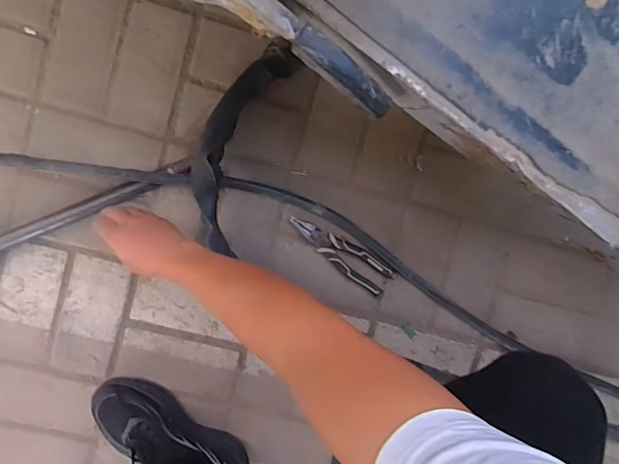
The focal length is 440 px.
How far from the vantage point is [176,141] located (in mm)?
680

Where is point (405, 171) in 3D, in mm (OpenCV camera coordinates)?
(157, -100, 723)

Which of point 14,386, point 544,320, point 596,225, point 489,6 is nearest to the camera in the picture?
point 489,6

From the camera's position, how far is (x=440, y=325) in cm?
76.0

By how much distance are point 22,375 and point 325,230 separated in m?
0.526

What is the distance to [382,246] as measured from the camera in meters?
0.724

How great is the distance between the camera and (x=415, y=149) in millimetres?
721

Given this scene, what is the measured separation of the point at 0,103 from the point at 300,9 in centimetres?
50.5

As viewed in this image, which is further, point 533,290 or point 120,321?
point 533,290

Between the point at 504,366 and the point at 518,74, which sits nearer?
the point at 518,74

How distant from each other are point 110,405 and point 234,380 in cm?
18.8

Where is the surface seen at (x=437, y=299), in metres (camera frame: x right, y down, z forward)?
(0.215, 0.114, 0.742)

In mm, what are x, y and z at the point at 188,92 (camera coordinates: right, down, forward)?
(-185, -213, 673)

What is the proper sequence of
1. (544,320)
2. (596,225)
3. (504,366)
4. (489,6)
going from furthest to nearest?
(544,320) → (504,366) → (596,225) → (489,6)

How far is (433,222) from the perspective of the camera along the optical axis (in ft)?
2.412

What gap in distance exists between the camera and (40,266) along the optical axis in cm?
67.2

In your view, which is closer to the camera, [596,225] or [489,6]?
[489,6]

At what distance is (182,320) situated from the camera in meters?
0.706

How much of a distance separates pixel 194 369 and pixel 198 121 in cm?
39.9

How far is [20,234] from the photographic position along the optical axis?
2.108 ft

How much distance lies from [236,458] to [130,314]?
0.283 meters

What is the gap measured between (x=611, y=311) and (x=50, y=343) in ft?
3.198

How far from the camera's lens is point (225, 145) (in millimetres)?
678
